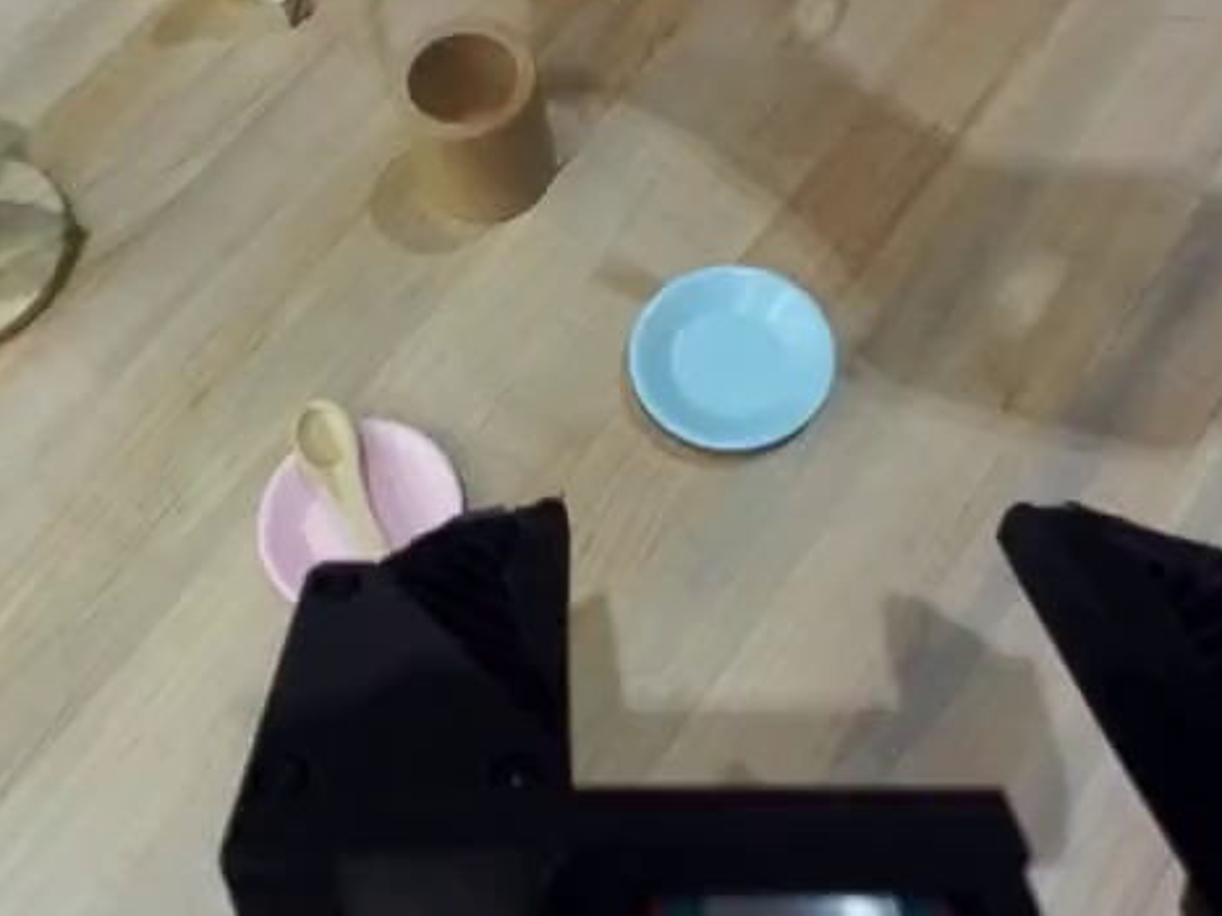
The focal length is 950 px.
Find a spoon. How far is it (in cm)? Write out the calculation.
Location: (341, 467)
Opposite edges: (314, 401), (351, 534)
Size in the image = √((351 - 314)² + (534 - 401)²) = 138 px
Real size ≈ 5.5 cm
Distance from the camera = focal length × real size / size in the image = 950 × 5.5 / 138 = 37.9 cm
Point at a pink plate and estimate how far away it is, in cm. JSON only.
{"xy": [289, 519], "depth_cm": 36.9}
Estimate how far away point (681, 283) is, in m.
0.384
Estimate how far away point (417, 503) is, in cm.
36.7
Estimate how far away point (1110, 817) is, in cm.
31.5
